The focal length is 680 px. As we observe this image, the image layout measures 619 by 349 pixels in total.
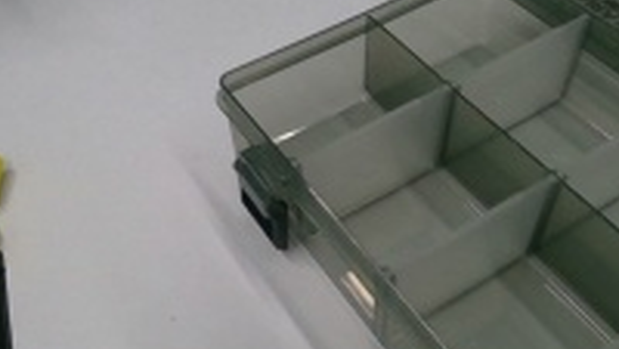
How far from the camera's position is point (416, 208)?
0.249 meters

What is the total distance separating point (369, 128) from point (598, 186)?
0.265 feet

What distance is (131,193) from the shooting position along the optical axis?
0.263 m

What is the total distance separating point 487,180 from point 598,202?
40mm

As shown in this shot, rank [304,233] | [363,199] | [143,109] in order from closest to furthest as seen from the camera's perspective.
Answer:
1. [304,233]
2. [363,199]
3. [143,109]

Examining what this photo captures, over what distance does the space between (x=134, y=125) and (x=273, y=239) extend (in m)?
0.096

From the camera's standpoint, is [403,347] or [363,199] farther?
[363,199]

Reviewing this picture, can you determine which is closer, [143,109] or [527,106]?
[527,106]

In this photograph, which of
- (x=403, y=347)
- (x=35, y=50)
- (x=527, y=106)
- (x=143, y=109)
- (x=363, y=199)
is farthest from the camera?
(x=35, y=50)

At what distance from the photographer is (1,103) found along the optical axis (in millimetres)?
301

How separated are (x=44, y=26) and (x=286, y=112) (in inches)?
5.95

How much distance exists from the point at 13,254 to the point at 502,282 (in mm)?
176

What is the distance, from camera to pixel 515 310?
221 mm

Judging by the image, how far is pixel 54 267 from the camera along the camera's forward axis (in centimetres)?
24.1

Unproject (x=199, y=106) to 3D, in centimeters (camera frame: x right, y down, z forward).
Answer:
(-4.8, -2.9, 29.3)

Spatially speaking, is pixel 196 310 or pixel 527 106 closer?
pixel 196 310

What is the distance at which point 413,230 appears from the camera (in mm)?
243

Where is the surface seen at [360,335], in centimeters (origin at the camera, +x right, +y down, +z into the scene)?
(1.6, 5.3, 21.8)

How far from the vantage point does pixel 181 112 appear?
0.291m

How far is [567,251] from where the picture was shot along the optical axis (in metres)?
0.215

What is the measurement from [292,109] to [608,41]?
0.385 feet

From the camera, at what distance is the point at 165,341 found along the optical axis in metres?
0.219

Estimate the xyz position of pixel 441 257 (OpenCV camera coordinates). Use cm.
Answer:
(3.8, 2.4, 19.5)
